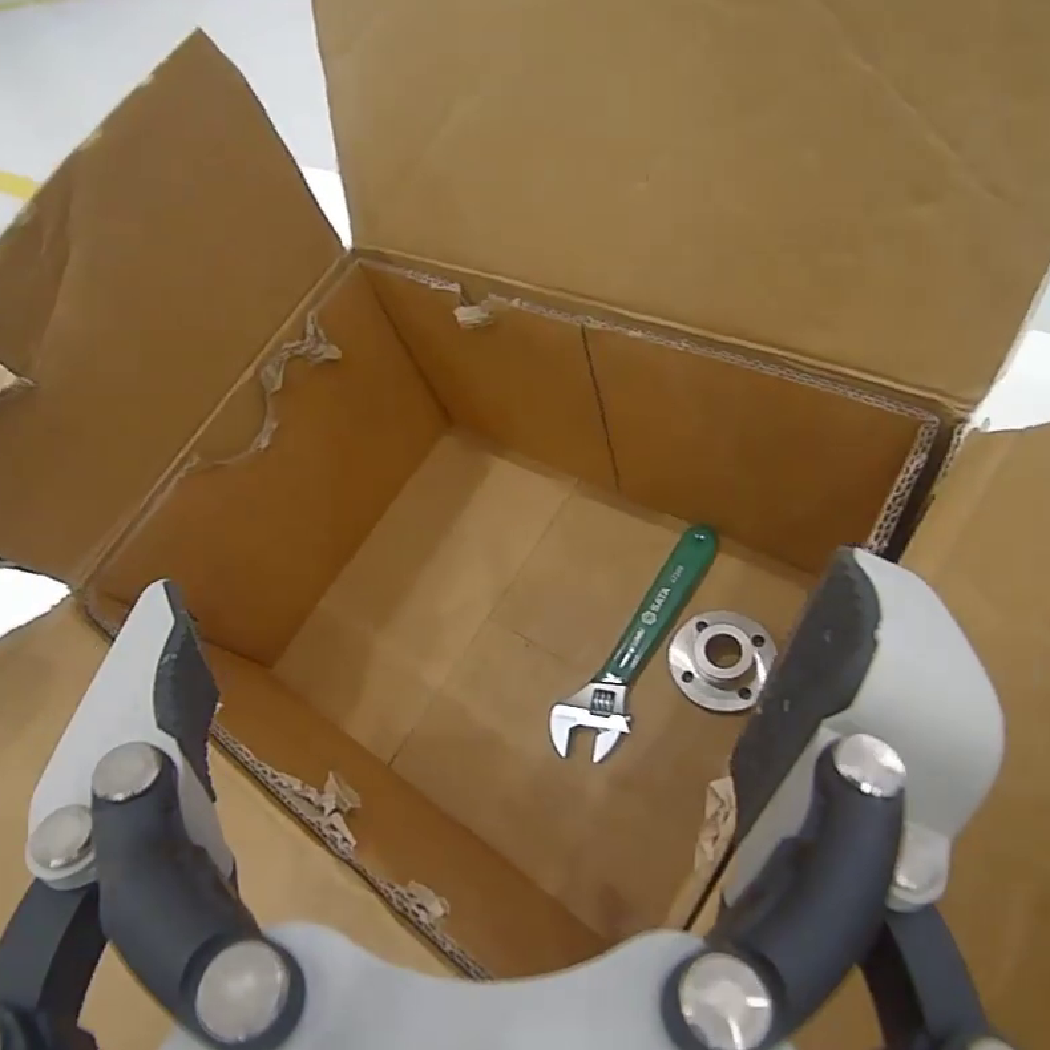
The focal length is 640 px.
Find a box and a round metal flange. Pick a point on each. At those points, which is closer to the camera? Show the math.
Box: at (714, 235), depth ≈ 21.7 cm
Round metal flange: at (719, 655), depth ≈ 34.7 cm
Compare the depths: 21.7 < 34.7
Answer: box
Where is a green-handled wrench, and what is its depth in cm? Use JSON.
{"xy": [602, 703], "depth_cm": 35.6}
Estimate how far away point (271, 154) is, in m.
0.290
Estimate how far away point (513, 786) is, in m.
0.355
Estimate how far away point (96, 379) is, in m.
0.274
